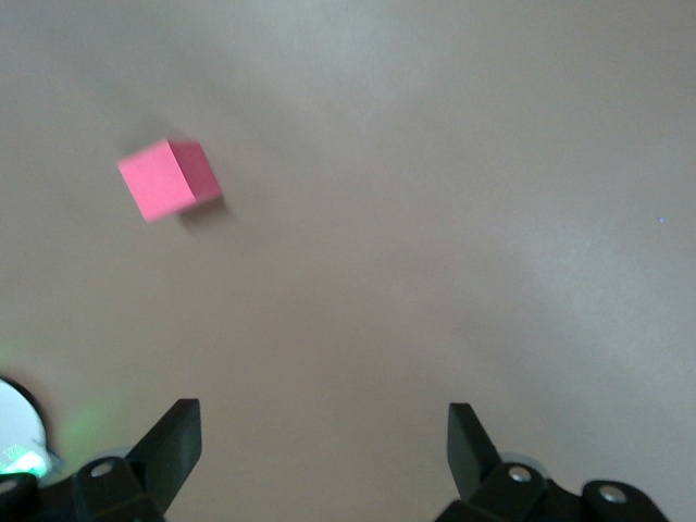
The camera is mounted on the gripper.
What's the straight-line gap from fingertip to the red block?
A: 53.4 centimetres
B: 32.6 centimetres
B
